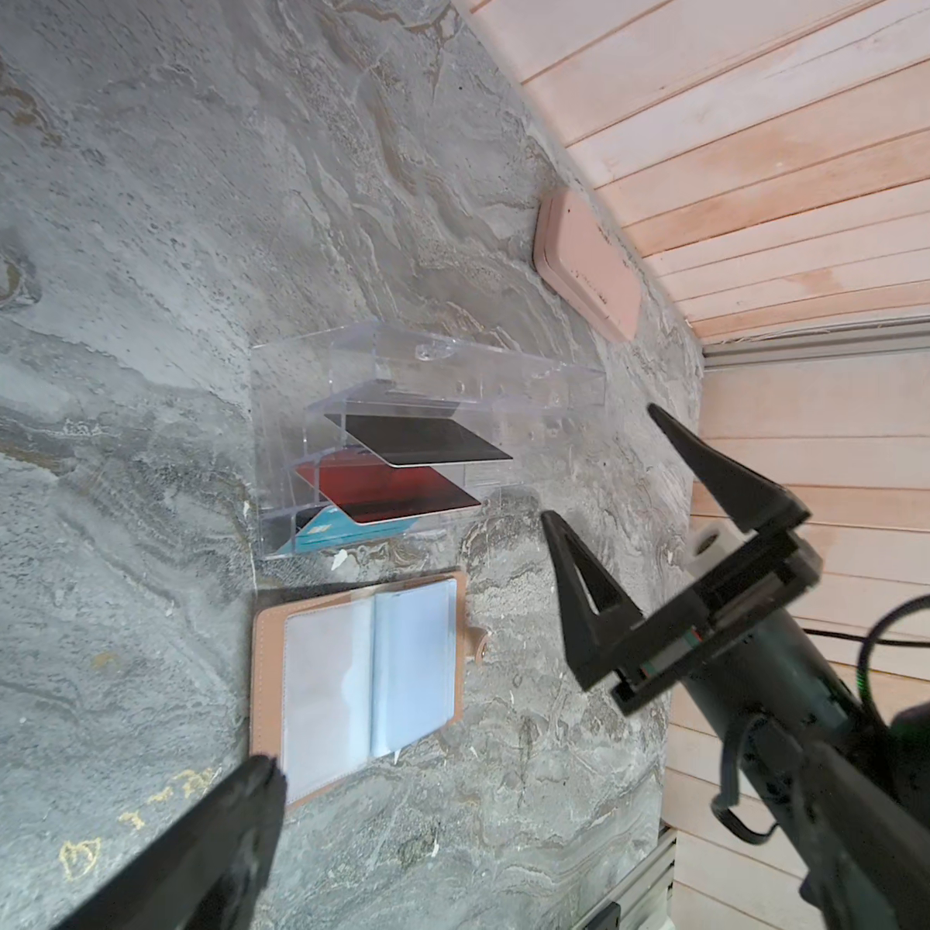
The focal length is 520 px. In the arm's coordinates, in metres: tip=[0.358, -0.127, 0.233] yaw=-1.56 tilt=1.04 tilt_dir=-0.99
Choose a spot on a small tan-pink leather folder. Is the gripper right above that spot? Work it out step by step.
Small tan-pink leather folder: pixel (361, 683)
Going straight down, the gripper lands at: (112, 612)
Gap right in the picture: about 0.117 m
Gap up in the picture: about -0.060 m
Picture right, in the arm's axes = (cos(yaw), sin(yaw)) = (cos(-1.56), sin(-1.56)) = (0.011, -1.000)
Picture up, in the arm's axes = (-sin(yaw), cos(yaw)) = (1.000, 0.011)
Move = gap right * picture right + gap up * picture up = 0.117 * (0.011, -1.000) + (-0.060) * (1.000, 0.011) = (-0.059, -0.118) m
Goal = tip + move = (0.358, -0.127) + (-0.059, -0.118) = (0.299, -0.245) m
Length of the move = sqrt((-0.059)^2 + (-0.118)^2) = 0.132 m
Lined up (within 0.02 m)? 0.132 >= 0.02, so no
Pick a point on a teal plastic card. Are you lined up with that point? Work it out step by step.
Teal plastic card: pixel (321, 535)
Going straight down, the gripper lands at: (112, 612)
Gap right in the picture: about 0.089 m
Gap up in the picture: about 0.024 m
Picture right, in the arm's axes = (cos(yaw), sin(yaw)) = (cos(-1.56), sin(-1.56)) = (0.011, -1.000)
Picture up, in the arm's axes = (-sin(yaw), cos(yaw)) = (1.000, 0.011)
Move = gap right * picture right + gap up * picture up = 0.089 * (0.011, -1.000) + 0.024 * (1.000, 0.011) = (0.025, -0.089) m
Goal = tip + move = (0.358, -0.127) + (0.025, -0.089) = (0.383, -0.216) m
Length of the move = sqrt(0.025^2 + (-0.089)^2) = 0.092 m
Lined up (within 0.02 m)? 0.092 >= 0.02, so no
